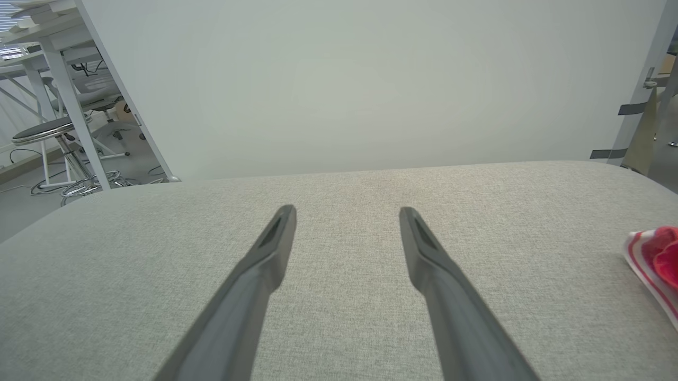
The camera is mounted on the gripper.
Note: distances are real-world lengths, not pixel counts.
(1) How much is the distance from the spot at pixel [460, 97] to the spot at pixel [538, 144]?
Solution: About 19.9 centimeters
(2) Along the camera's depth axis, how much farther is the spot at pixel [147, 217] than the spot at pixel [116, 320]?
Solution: About 15.8 centimeters
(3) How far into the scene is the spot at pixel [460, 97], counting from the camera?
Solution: About 53.2 centimeters
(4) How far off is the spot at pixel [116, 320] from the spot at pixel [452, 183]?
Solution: About 41.4 centimeters
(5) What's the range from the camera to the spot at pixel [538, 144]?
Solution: About 54.3 centimeters
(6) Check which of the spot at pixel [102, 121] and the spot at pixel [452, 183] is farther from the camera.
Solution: The spot at pixel [102, 121]
